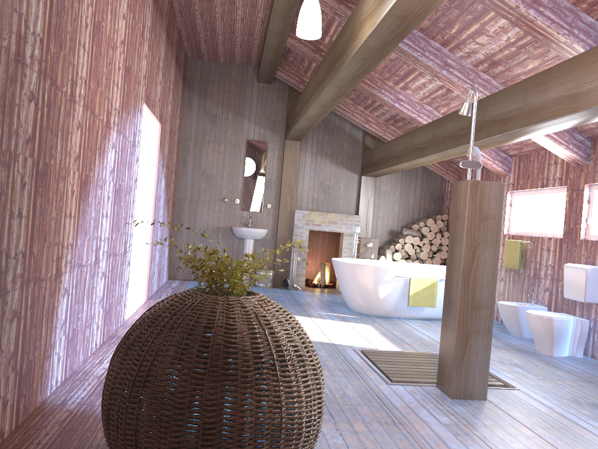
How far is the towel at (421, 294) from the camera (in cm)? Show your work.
Edge pixels: (408, 292), (437, 292)
Actual size ≈ 34.5 cm
Apparent size = 437 - 408 = 29 px
Focal length ≈ 520 px
Depth = focal length * actual size / apparent size = 520 * 34.5 / 29 = 618.6 cm
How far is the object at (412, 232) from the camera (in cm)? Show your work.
Edge pixels: (402, 230), (421, 234)
Actual size ≈ 32.6 cm
Apparent size = sqrt((421 - 402)^2 + (234 - 230)^2) = 19 px
Depth = focal length * actual size / apparent size = 520 * 32.6 / 19 = 892.2 cm
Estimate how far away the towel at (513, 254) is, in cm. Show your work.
Edge pixels: (513, 239), (511, 268)
Actual size ≈ 36.4 cm
Apparent size = sqrt((513 - 511)^2 + (268 - 239)^2) = 29 px
Depth = focal length * actual size / apparent size = 520 * 36.4 / 29 = 652.7 cm
